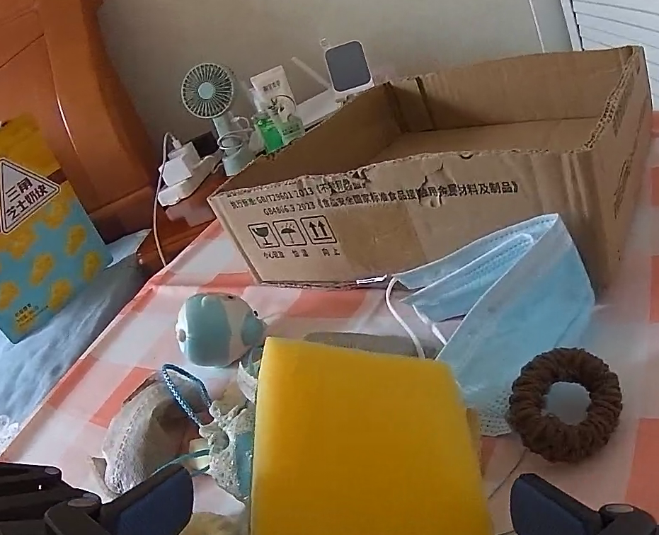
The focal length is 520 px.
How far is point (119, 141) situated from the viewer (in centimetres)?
92.1

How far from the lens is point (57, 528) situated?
71mm

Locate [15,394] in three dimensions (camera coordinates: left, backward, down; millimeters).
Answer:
(450, -641, 162)

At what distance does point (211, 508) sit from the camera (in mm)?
222

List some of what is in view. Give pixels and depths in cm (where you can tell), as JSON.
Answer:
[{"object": "brown hair ring", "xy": [565, 405]}, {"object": "yellow sponge", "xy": [371, 490], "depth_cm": 11.8}, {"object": "blue face mask", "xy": [512, 285], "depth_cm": 20.8}]

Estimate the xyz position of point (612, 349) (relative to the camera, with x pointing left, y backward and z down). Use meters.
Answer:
(-0.123, -0.205, 0.032)

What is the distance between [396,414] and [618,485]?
0.293ft

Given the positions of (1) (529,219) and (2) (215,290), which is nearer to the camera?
(1) (529,219)

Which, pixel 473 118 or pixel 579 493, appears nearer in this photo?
pixel 579 493

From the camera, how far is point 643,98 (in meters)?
0.321

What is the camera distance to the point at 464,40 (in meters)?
0.971

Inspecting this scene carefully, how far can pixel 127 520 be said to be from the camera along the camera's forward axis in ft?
0.290

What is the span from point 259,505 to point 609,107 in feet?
0.798

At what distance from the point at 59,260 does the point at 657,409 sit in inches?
33.75

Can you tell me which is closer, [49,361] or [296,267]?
[296,267]

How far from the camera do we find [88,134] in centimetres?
92.3

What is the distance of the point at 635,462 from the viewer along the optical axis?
6.12 inches

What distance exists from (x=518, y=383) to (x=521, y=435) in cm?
1.9
